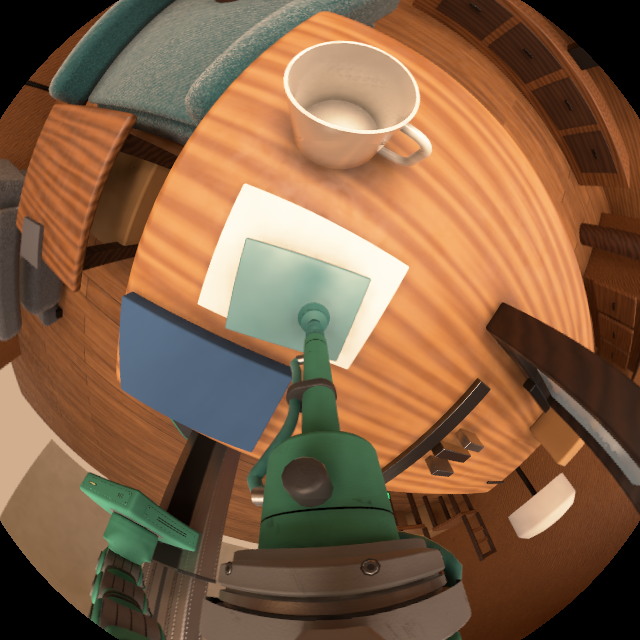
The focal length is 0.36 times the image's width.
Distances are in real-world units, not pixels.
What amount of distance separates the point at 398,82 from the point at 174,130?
0.762 m

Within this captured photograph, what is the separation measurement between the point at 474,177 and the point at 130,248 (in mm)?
1087

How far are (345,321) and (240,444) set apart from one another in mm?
282

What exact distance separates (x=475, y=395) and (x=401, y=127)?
0.430 metres

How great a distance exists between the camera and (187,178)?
0.689 feet

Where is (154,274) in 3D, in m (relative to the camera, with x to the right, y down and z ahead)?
(-0.227, -0.062, 0.250)

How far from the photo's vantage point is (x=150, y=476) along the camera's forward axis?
5.406ft

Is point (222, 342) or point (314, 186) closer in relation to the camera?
point (314, 186)

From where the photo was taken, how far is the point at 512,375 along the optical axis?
355mm

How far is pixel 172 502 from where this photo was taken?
52.9 centimetres

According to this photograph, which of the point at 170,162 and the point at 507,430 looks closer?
the point at 507,430

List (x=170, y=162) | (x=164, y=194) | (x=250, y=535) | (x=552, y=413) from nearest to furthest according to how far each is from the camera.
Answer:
(x=164, y=194), (x=552, y=413), (x=170, y=162), (x=250, y=535)

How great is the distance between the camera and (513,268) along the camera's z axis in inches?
10.68

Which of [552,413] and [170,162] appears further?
[170,162]

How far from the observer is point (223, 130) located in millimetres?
191

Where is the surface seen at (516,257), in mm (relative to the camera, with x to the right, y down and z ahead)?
(321, -102, 265)

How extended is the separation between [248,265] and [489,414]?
0.565 m

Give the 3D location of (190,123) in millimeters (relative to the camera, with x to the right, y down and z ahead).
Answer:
(-362, -550, 393)

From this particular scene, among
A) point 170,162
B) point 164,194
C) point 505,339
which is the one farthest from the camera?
point 170,162

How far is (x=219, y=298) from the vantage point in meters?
0.261

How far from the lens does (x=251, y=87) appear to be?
16.9cm

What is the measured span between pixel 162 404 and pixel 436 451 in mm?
537

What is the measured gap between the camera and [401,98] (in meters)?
0.126
